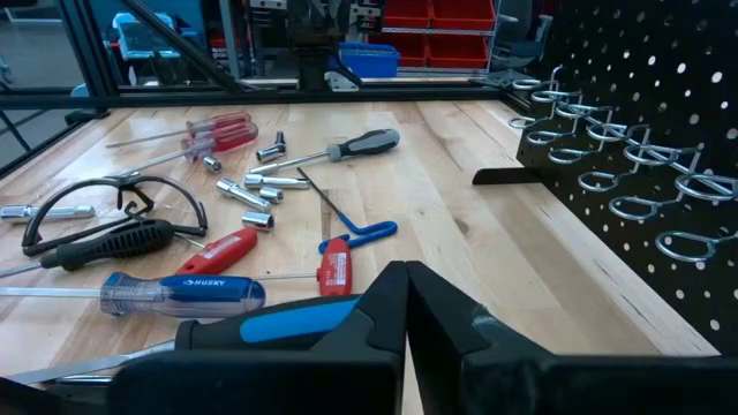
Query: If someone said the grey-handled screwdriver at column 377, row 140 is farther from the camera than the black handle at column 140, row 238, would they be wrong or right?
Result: Right.
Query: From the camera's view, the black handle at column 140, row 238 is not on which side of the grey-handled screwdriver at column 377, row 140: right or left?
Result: Right.
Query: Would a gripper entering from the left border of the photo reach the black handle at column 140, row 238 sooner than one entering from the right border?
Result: Yes.
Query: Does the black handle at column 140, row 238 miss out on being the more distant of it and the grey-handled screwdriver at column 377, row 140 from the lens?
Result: Yes.
